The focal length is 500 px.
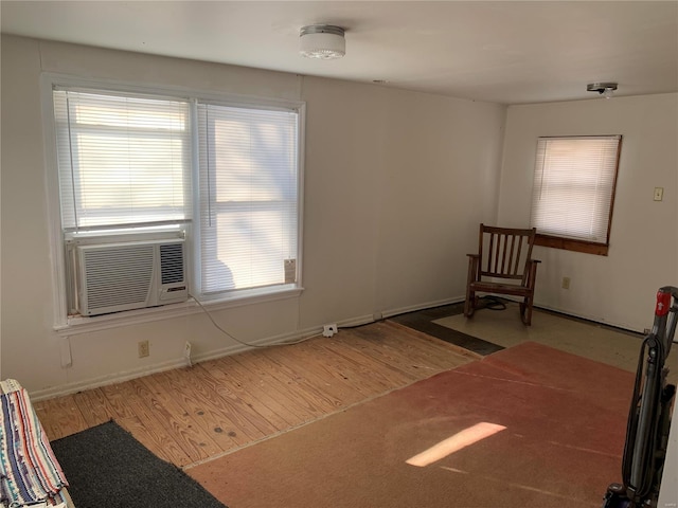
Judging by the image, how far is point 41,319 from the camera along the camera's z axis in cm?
289

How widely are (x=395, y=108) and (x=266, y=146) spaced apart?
4.33 ft

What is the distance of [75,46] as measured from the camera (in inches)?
109

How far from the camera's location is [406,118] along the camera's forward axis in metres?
4.42

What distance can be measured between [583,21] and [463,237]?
10.7 ft

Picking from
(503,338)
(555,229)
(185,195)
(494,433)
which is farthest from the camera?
(555,229)

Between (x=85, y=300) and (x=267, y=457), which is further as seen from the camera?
(x=85, y=300)

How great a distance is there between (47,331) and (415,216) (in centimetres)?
312

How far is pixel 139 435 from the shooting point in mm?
2619

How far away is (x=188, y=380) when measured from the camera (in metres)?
3.27

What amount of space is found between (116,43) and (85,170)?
0.73m

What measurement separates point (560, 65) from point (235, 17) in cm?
197

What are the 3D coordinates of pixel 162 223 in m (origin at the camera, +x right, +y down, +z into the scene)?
(-1.13, -0.19, 3.22)

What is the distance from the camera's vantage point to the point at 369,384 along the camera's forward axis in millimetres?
3285

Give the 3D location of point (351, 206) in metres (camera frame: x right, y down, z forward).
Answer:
(0.10, -0.39, 4.18)

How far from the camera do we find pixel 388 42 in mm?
2523

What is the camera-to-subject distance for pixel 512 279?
17.2ft

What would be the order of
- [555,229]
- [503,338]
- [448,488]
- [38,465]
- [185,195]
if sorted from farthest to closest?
[555,229]
[503,338]
[185,195]
[448,488]
[38,465]

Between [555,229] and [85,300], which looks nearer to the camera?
[85,300]

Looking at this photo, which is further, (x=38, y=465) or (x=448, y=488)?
(x=448, y=488)

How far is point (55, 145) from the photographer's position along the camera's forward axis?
110 inches

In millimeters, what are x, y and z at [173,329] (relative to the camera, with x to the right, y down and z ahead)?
(-1122, 512, 3400)

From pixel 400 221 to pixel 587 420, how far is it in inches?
90.4
